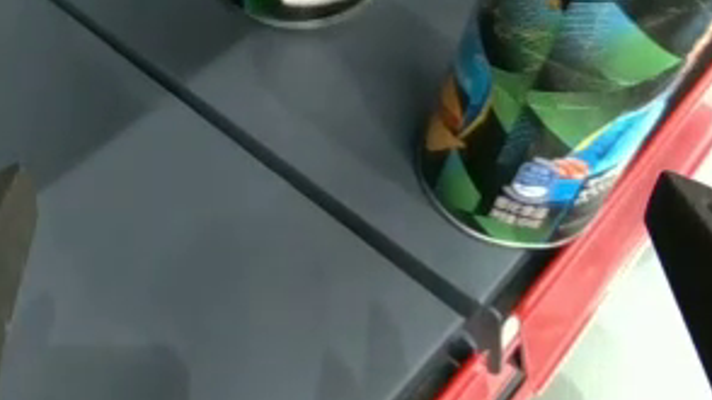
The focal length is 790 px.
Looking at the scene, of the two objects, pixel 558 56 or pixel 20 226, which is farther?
pixel 558 56

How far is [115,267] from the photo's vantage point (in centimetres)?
25.2

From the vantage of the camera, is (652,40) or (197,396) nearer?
(652,40)

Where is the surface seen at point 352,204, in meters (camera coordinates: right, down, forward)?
(-0.002, 0.002, 0.278)

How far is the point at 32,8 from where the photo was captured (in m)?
0.313

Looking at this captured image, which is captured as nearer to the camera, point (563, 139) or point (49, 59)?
point (563, 139)

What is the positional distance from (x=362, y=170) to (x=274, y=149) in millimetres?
32

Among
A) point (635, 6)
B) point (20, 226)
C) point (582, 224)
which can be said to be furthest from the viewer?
point (582, 224)

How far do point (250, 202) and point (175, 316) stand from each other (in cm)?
5.0

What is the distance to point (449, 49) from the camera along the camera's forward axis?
0.328m

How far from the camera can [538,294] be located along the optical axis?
0.269 metres

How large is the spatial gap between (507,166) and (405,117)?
2.70 inches

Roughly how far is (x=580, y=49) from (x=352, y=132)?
0.109 meters

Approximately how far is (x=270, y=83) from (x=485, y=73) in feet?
0.337

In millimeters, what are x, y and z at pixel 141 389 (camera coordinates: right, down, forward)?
(-64, 56, 230)

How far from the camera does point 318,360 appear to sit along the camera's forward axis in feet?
0.795

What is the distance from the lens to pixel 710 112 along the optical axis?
33.5cm

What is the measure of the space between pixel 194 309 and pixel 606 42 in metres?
0.140

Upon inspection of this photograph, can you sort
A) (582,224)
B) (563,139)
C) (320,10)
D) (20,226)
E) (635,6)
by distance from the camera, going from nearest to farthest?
(20,226)
(635,6)
(563,139)
(582,224)
(320,10)

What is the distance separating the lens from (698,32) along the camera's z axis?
8.07 inches

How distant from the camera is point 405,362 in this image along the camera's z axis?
0.246 metres

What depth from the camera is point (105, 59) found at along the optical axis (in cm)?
30.3

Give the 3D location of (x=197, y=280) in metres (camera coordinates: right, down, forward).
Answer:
(-0.051, 0.026, 0.254)
